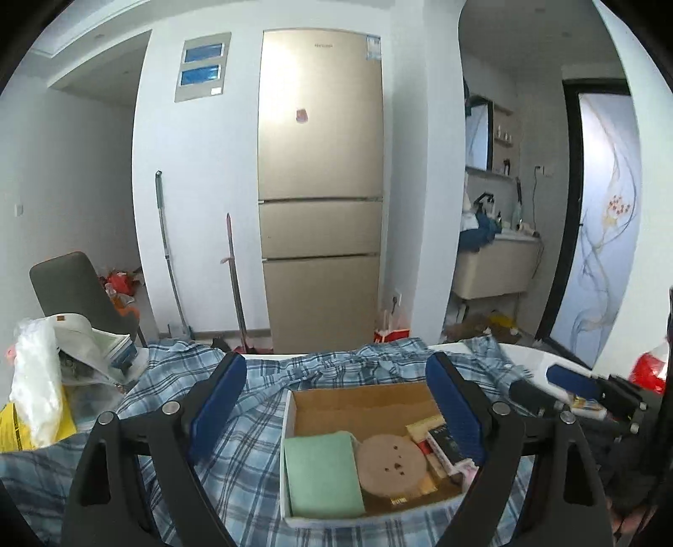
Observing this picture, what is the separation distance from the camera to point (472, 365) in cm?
37.2

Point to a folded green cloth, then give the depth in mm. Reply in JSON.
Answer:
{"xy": [321, 479], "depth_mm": 199}

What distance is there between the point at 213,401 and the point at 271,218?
1007mm

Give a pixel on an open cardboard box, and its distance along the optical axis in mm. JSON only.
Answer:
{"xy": [290, 425], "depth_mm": 279}

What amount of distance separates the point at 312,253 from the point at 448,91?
110.3 centimetres

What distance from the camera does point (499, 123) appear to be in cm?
144.8

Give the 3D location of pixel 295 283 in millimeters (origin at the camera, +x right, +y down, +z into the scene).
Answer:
(-180, -1, 1127)

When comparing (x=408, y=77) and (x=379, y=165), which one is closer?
(x=379, y=165)

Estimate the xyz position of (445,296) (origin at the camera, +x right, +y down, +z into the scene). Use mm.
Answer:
(637, 75, 1418)

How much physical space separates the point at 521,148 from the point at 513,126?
20.8 centimetres

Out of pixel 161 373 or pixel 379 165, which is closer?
pixel 161 373

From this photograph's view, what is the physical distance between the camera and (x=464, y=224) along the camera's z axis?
50.79 inches

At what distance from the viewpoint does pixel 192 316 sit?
63.25 inches

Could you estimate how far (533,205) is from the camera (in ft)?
5.124

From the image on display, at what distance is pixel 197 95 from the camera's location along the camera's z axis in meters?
1.079

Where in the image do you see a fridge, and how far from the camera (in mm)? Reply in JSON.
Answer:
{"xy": [319, 210], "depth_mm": 1029}

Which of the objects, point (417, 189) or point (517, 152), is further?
point (517, 152)

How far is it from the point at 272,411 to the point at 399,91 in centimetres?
168.1

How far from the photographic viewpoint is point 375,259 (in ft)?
3.787

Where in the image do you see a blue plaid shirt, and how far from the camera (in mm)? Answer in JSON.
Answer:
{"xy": [235, 454], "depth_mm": 244}

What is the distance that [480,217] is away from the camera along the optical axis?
1292 millimetres
